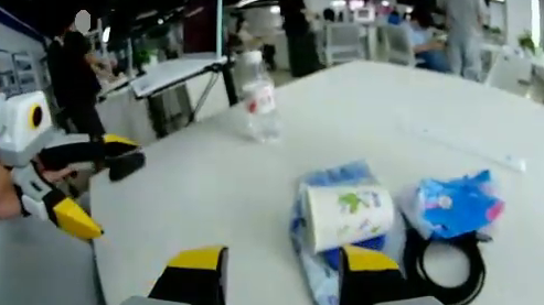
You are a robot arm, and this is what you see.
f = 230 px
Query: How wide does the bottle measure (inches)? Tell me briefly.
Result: Roughly 2.3 in.
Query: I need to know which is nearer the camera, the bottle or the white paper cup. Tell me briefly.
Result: That's the white paper cup.
